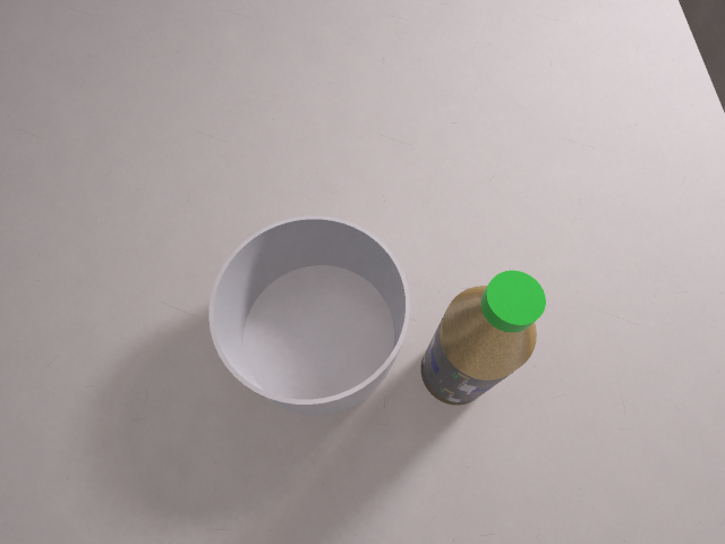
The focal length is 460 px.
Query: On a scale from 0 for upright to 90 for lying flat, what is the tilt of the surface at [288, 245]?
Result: 2°
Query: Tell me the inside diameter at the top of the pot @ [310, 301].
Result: 138 millimetres
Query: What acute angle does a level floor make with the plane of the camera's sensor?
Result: 25°
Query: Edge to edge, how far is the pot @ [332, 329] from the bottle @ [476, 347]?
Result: 20 millimetres
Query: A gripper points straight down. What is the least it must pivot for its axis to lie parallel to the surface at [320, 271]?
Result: 88°
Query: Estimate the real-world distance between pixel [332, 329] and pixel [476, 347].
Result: 168 millimetres
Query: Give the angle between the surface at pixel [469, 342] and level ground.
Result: 66°
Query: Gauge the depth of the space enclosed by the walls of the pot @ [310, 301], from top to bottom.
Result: 77 millimetres
